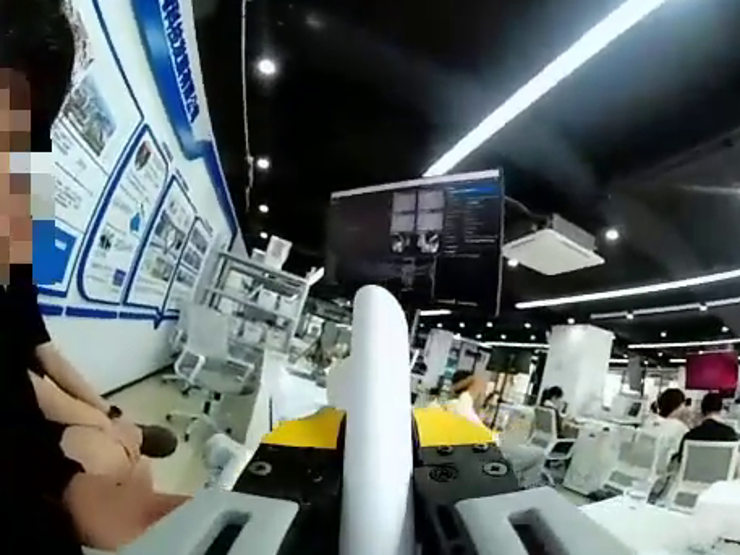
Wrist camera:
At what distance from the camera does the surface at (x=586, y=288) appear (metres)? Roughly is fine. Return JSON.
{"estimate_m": 4.2}

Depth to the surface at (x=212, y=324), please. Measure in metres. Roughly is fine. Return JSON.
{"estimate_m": 2.8}

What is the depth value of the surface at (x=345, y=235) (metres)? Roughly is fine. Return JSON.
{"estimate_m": 1.1}

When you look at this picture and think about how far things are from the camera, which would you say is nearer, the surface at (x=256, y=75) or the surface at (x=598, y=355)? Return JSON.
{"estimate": "surface at (x=256, y=75)"}

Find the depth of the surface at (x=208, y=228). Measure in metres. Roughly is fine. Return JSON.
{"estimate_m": 3.9}

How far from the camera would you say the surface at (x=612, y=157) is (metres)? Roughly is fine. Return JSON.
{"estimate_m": 2.0}

